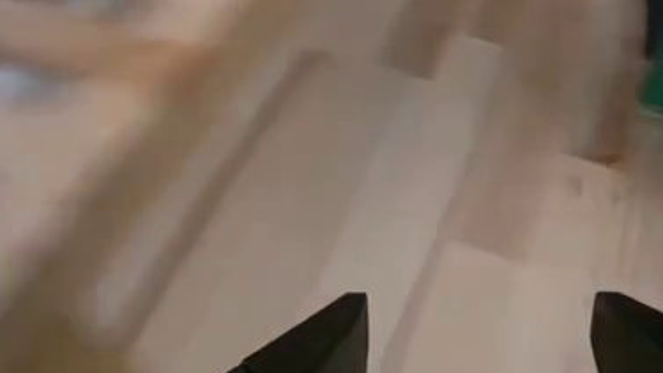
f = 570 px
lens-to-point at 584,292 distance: 0.275 metres
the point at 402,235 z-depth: 0.299 metres
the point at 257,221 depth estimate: 0.307 metres
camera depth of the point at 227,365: 0.262 metres
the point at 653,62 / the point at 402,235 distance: 0.155 metres
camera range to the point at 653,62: 0.273 metres
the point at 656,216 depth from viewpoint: 0.301 metres
